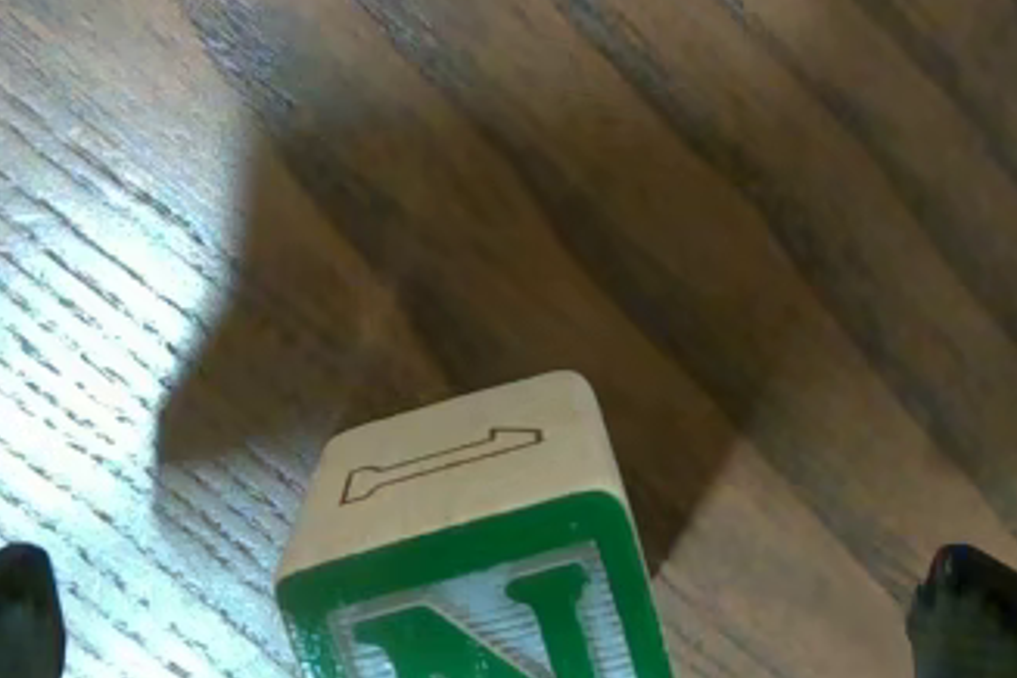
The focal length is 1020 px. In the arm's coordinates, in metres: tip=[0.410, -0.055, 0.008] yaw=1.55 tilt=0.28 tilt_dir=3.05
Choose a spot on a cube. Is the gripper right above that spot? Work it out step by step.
Cube: at (464, 604)
Spot straight below the gripper: (467, 607)
Offset right in the picture ≈ -0.001 m
Offset up in the picture ≈ 0.007 m
Picture right, in the arm's axes = (cos(yaw), sin(yaw)) = (cos(1.55), sin(1.55)) = (0.021, 1.000)
Picture up, in the arm's axes = (-sin(yaw), cos(yaw)) = (-1.000, 0.021)
Move = offset right × picture right + offset up × picture up = -0.001 × (0.021, 1.000) + 0.007 × (-1.000, 0.021) = (-0.007, -0.001) m
Target = tip + move = (0.410, -0.055) + (-0.007, -0.001) = (0.403, -0.056) m
Length of the move = √((-0.007)² + (-0.001)²) = 0.007 m
Lined up (within 0.02 m)? 0.007 < 0.02, so yes
